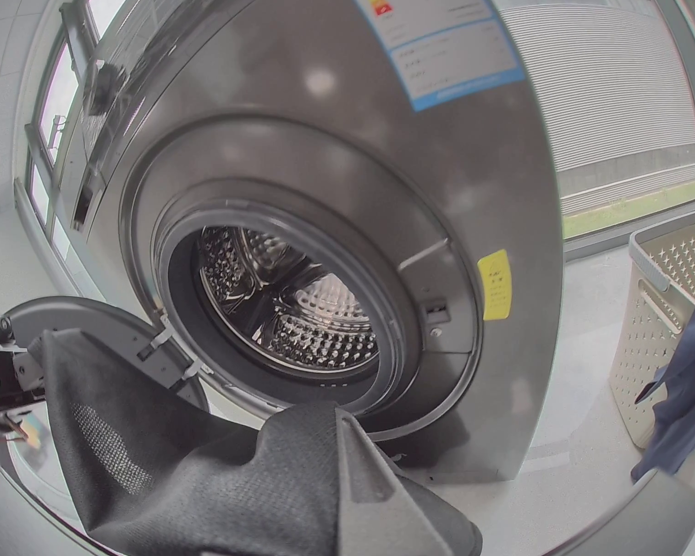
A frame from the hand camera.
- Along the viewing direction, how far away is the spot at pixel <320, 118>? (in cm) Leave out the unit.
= 12.0
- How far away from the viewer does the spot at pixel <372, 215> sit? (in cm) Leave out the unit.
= 15.7
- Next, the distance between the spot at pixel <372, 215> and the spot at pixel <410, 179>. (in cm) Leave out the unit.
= 3.7
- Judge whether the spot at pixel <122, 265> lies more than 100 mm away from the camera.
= yes
